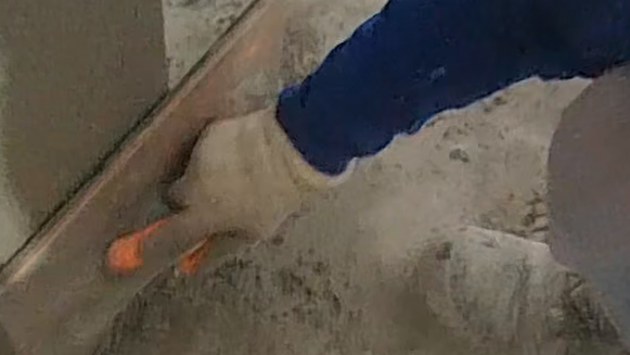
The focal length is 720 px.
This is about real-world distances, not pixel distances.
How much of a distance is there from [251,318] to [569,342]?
10.50 inches

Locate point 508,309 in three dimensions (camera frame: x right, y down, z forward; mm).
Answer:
(161, 111, 615)

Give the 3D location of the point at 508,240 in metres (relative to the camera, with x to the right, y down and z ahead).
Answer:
(0.171, 0.056, 0.653)

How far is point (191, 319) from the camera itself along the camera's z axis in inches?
25.05

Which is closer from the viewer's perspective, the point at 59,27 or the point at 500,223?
the point at 59,27

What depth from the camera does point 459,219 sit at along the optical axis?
73.5cm

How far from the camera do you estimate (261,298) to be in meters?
0.656

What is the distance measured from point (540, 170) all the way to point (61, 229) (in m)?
0.513

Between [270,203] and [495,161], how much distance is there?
13.69 inches

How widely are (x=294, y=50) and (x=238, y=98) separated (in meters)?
0.278

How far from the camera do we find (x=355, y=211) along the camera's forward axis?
718mm

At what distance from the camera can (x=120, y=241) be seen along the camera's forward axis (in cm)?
50.0

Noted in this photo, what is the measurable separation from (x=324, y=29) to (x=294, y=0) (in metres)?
0.056

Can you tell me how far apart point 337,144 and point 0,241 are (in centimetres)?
23.5

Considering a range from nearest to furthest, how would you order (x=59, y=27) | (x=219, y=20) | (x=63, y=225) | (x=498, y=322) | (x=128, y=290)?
(x=59, y=27)
(x=63, y=225)
(x=128, y=290)
(x=498, y=322)
(x=219, y=20)

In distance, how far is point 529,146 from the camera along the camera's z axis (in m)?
0.789

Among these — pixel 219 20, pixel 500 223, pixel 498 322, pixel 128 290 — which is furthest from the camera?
pixel 219 20

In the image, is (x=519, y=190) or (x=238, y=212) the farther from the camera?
(x=519, y=190)

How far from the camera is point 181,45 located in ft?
2.731

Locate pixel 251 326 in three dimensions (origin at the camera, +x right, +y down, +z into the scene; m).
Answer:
(-0.057, 0.133, 0.640)

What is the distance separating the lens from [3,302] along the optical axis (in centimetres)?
43.0

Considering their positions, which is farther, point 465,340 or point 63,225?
point 465,340

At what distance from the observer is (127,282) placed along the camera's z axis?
506 mm
